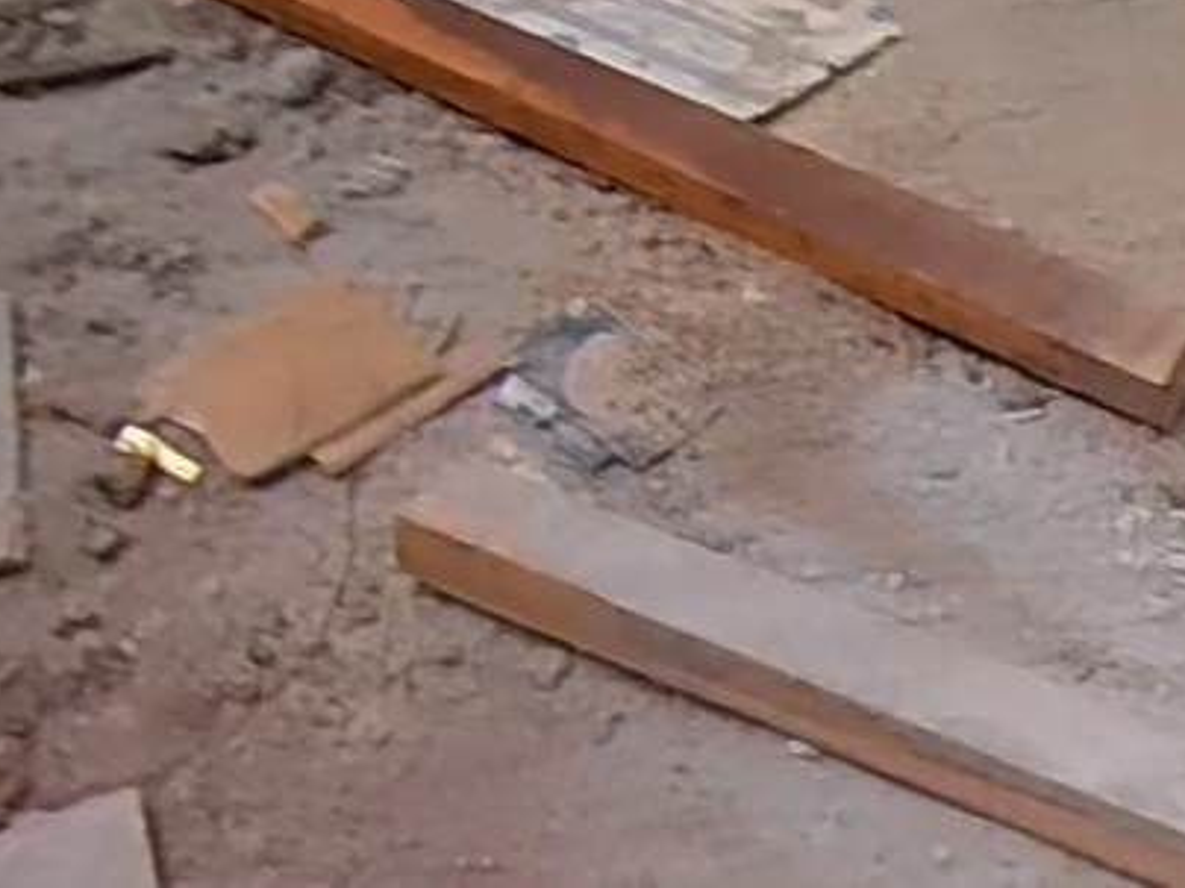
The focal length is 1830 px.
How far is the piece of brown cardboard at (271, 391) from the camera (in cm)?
98.3
